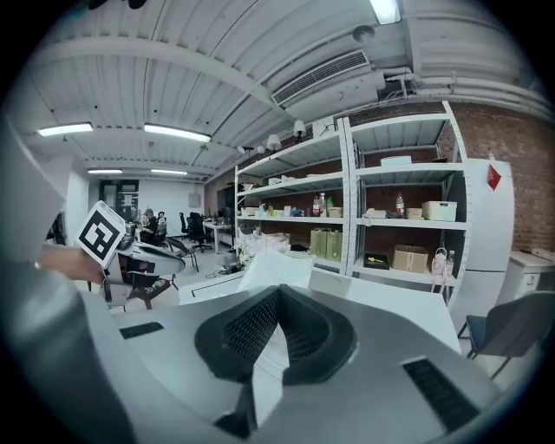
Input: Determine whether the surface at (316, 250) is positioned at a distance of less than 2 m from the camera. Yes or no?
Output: yes
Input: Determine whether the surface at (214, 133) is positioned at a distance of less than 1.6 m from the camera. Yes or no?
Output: no
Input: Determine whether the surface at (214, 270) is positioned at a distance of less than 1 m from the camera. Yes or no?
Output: no
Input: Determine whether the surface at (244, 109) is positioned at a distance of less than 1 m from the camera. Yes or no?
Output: no
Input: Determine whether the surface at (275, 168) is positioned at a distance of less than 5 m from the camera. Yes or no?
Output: yes
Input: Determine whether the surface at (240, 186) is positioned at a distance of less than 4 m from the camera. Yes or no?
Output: yes
